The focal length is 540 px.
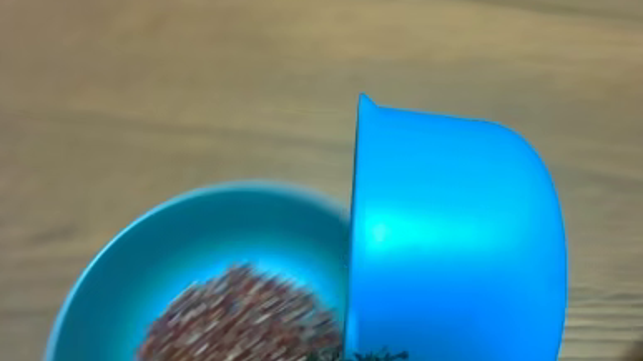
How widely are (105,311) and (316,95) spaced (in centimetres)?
22.4

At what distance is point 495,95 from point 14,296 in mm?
370

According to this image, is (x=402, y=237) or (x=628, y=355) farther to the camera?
(x=628, y=355)

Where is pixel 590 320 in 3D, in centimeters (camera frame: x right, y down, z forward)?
(18.1, 9.4, 34.7)

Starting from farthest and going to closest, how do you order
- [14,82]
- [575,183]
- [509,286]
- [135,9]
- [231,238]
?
[135,9]
[14,82]
[575,183]
[231,238]
[509,286]

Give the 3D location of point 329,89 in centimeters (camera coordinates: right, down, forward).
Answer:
(0.7, -7.2, 42.5)

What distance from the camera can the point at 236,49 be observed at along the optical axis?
44.1 cm

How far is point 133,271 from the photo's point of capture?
280mm

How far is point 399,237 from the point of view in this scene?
0.106 metres

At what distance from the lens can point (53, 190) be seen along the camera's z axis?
384 millimetres

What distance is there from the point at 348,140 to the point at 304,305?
5.75 inches

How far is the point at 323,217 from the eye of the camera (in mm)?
277

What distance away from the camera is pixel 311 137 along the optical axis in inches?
15.98

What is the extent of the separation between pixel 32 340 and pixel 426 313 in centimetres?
31.6

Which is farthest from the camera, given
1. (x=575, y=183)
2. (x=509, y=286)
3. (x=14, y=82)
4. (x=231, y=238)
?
(x=14, y=82)

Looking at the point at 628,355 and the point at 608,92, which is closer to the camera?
the point at 628,355

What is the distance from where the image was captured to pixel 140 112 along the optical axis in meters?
0.413

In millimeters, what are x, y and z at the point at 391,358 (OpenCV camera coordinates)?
(14, 34, 102)

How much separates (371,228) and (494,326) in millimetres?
31

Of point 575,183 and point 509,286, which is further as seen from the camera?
point 575,183

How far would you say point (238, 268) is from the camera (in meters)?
0.312

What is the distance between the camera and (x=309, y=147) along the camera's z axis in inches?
15.83

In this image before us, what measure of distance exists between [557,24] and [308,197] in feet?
1.044
